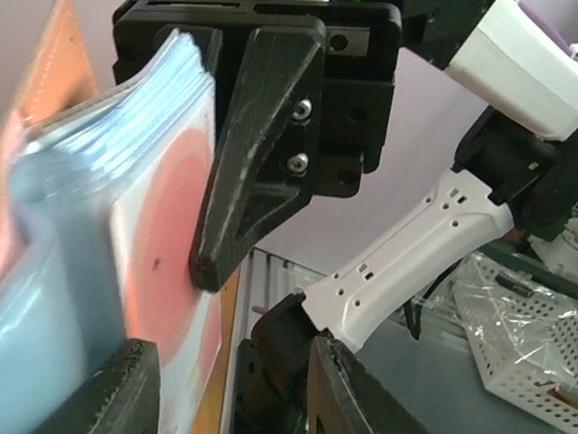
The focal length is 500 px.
the whitish-pink card at (163, 232) vertical alignment error from the gripper axis, hand camera (millimetres; count up as positive): 22
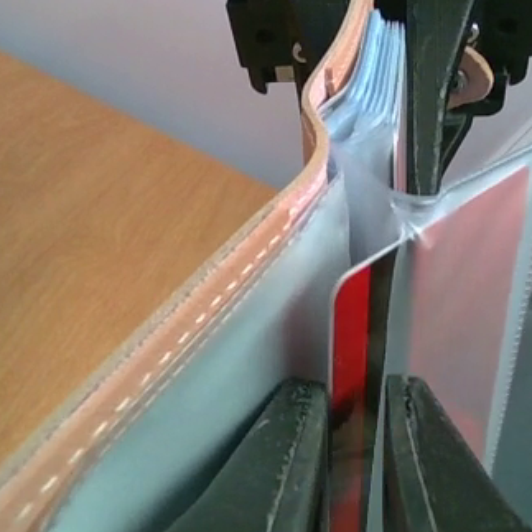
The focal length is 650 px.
the dark red card at (350, 336) vertical alignment error from the gripper axis, hand camera (millimetres; use signs: + is up): 13
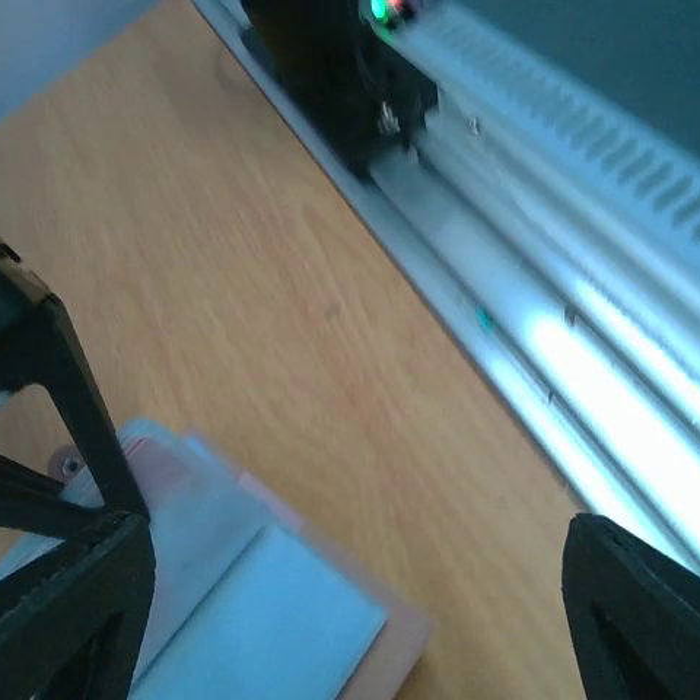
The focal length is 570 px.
the holder at (258, 614) vertical alignment error from the gripper axis, hand camera (millimetres; use signs: + is up): -90
